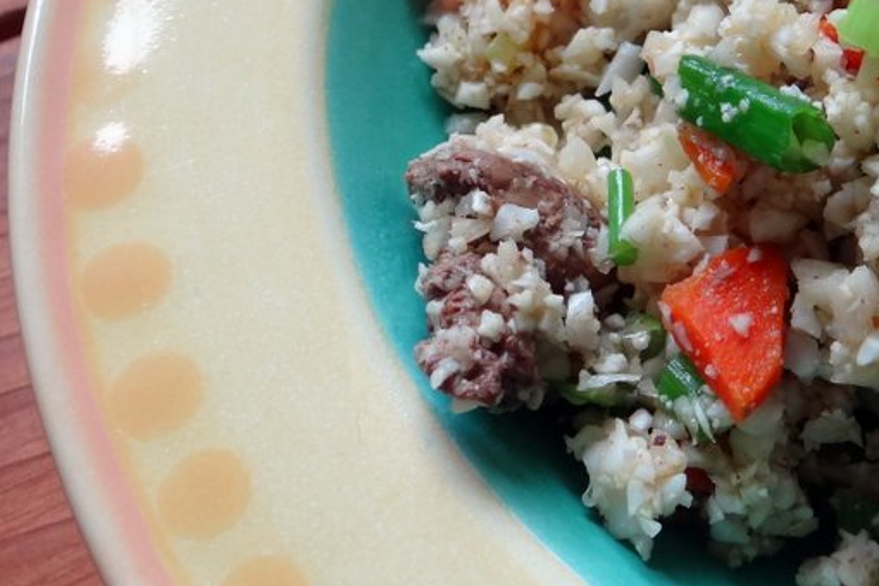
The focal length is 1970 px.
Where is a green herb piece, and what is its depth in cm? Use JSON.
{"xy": [755, 116], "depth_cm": 17.7}
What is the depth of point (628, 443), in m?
0.178
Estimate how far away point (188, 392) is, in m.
0.170
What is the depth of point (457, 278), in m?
0.179
